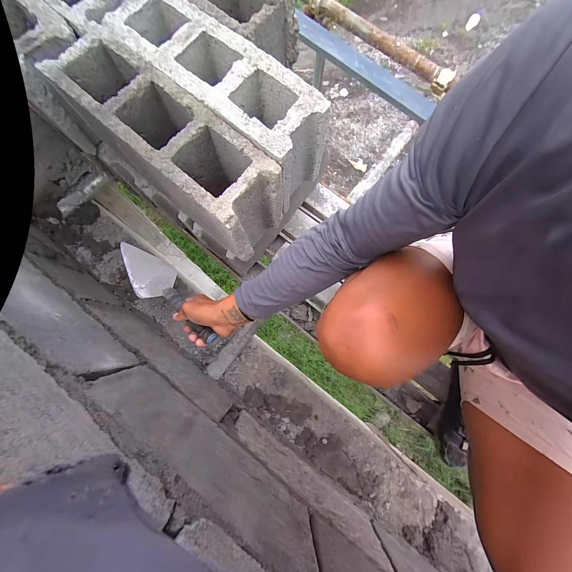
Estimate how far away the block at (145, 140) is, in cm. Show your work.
Edge pixels: (47, 60), (268, 230)
Real size ≈ 50.4 cm
Apparent size = √((268 - 47)² + (230 - 60)²) = 279 px
Focal length ≈ 260 px
Depth = focal length × real size / apparent size = 260 × 50.4 / 279 = 47.0 cm
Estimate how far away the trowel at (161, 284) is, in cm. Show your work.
Edge pixels: (121, 242), (213, 343)
Real size ≈ 30.2 cm
Apparent size = √((213 - 121)² + (343 - 242)²) = 137 px
Depth = focal length × real size / apparent size = 260 × 30.2 / 137 = 57.3 cm
